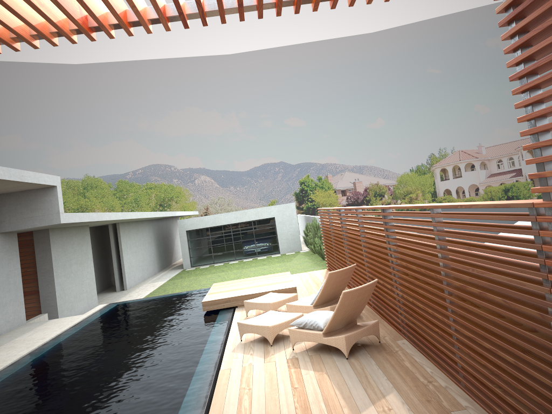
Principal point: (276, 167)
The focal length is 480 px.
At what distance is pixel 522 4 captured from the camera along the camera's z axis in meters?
2.66

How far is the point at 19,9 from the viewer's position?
93.7 inches

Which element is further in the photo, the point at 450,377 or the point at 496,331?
the point at 450,377

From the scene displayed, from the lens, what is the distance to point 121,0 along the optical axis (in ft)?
8.69

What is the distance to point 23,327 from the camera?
11562 mm

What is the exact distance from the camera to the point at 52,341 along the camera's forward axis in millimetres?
9453

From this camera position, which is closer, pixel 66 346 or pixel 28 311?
pixel 66 346

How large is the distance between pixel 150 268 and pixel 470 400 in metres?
23.1

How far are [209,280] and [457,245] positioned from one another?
671 inches

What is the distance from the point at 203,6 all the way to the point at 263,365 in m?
4.78

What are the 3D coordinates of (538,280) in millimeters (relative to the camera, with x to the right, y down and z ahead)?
(1689, 728, 3069)

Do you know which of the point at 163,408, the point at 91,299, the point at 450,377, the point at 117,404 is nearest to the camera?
the point at 450,377

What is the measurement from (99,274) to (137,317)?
40.8 feet

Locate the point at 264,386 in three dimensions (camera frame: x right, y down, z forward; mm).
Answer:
(-129, 2442, 5308)

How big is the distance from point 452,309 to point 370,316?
11.2 ft

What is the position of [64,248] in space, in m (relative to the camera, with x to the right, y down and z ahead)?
(-6.69, 2.57, 15.06)

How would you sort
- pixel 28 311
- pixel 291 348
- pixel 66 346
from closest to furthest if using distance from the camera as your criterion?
pixel 291 348, pixel 66 346, pixel 28 311

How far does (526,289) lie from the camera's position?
126 inches

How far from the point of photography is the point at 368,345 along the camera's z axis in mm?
6163

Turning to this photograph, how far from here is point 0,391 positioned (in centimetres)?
664

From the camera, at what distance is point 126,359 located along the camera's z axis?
7311 millimetres

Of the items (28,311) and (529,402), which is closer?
(529,402)

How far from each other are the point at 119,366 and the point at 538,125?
6513mm
